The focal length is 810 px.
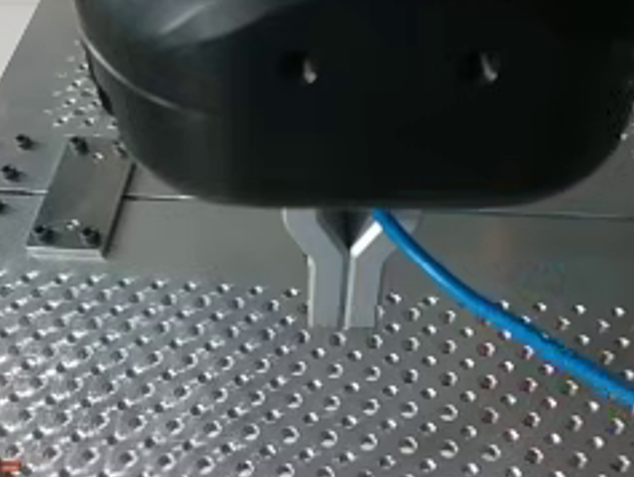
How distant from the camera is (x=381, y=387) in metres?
0.426

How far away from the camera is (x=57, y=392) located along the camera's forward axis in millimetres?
432

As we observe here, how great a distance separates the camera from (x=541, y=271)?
1.548 feet

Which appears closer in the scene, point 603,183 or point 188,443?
point 188,443

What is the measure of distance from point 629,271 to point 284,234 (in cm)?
20.0

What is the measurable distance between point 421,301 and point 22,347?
227mm

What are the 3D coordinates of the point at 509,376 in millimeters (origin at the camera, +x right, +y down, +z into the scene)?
(101, 72, 427)

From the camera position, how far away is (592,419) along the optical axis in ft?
1.343

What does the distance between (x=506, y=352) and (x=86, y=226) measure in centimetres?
26.3

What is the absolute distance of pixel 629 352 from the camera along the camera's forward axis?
0.434m

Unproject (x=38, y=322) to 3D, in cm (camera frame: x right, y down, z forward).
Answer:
(-16.1, 4.9, 46.3)

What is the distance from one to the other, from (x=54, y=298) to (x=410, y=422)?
0.219m

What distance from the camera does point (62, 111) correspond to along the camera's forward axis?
0.583 metres

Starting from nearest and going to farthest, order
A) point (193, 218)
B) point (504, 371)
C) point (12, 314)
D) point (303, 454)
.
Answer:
point (303, 454) → point (504, 371) → point (12, 314) → point (193, 218)

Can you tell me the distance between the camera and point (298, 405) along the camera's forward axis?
0.422 metres

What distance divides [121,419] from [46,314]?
0.088 m

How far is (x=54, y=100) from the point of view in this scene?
591 millimetres

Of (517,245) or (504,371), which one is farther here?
(517,245)

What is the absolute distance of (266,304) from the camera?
465mm

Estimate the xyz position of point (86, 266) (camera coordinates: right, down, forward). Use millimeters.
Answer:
(-140, 17, 489)

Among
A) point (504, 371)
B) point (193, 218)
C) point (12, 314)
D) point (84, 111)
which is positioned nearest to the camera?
point (504, 371)

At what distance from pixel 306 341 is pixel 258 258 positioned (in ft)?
0.216
